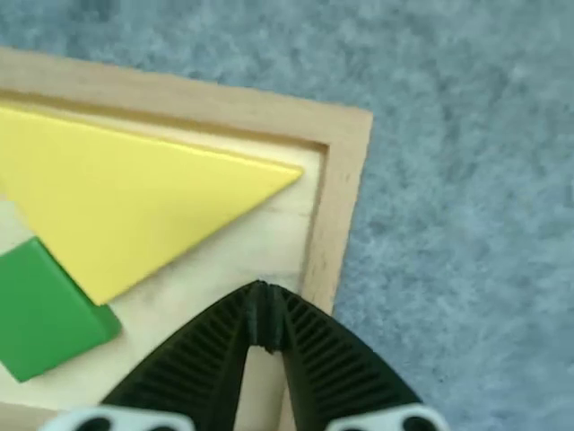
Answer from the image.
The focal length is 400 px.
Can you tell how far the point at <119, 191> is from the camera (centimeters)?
The point at <119, 191> sits about 10.1 cm away.
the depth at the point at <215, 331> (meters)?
I'd estimate 0.096 m.
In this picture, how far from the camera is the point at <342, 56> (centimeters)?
Roughly 9.9 cm from the viewpoint.
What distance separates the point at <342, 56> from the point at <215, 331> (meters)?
I get 0.073 m.
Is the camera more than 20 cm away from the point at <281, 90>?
No.
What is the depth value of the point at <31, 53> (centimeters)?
Close to 9.9 cm.
